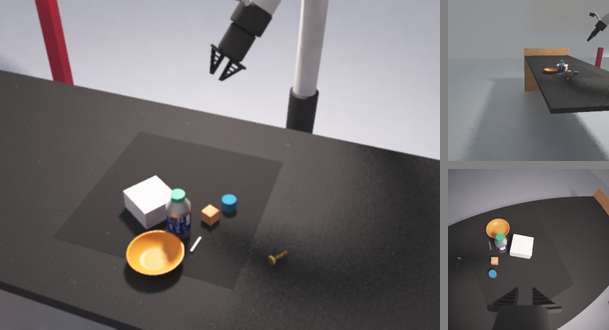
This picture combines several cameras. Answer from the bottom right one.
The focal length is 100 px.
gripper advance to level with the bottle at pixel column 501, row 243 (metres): 0.237
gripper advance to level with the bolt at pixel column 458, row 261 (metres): 0.227
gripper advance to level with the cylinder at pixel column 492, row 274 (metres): 0.218
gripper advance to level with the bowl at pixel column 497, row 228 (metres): 0.368
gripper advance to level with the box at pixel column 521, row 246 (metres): 0.286
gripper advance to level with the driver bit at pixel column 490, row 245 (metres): 0.307
